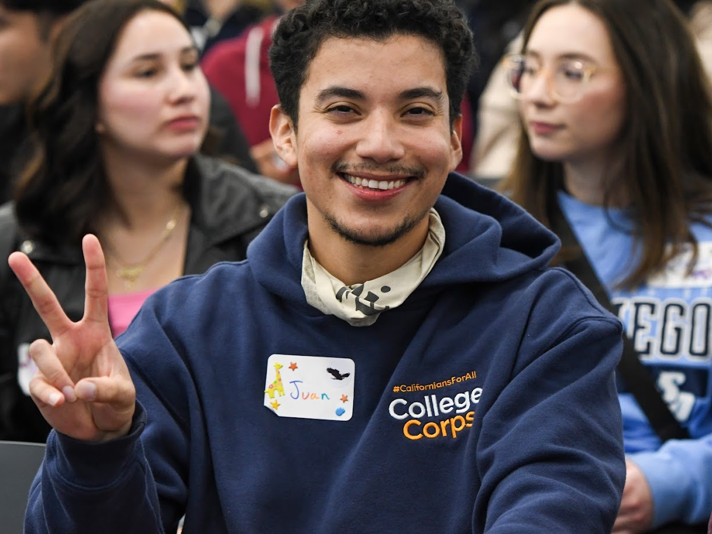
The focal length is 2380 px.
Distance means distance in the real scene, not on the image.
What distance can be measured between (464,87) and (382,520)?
1.12 metres

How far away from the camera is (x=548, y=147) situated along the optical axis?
7421mm

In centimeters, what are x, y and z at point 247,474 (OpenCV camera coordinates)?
(-21, 41, 466)

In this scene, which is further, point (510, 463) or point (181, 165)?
point (181, 165)

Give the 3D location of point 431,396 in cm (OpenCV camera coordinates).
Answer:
(15, 25, 468)

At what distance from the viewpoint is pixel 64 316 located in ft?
13.5

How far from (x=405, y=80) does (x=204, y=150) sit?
4449 millimetres

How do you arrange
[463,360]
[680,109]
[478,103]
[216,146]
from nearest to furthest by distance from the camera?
1. [463,360]
2. [680,109]
3. [216,146]
4. [478,103]

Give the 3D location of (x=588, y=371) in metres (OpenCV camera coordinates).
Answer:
(0.44, 0.20, 4.50)

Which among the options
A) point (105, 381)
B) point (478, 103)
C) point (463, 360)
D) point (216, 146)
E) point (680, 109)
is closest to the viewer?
point (105, 381)

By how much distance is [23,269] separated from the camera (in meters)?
3.92

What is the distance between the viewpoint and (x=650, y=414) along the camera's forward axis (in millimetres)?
6619

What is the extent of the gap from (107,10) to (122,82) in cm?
31

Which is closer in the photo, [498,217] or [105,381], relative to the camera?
[105,381]

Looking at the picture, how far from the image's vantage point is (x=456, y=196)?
539cm

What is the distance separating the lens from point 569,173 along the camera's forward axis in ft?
25.2

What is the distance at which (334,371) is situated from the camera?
479cm

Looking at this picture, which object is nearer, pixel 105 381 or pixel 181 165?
pixel 105 381

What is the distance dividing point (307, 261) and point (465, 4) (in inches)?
370

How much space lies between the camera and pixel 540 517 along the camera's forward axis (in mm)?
4031

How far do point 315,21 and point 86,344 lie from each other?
1.05 meters

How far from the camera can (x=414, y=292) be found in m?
4.84

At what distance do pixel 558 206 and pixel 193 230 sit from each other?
1.31 metres
